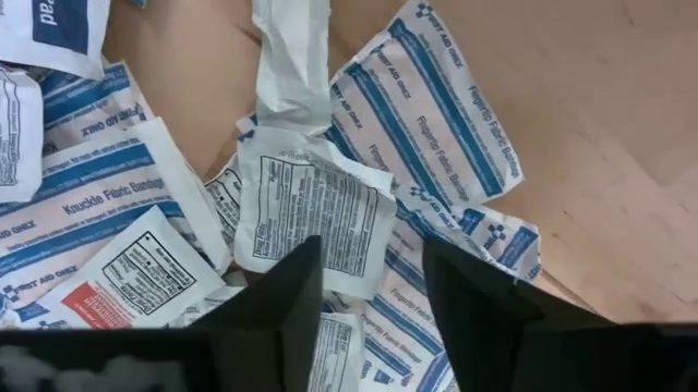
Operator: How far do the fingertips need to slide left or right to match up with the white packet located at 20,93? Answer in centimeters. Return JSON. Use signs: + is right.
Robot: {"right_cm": -9.8}
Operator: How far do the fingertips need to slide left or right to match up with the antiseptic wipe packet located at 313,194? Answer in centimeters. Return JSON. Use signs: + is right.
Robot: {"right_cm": -2.1}
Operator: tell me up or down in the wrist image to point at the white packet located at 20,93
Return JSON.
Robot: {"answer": "up"}
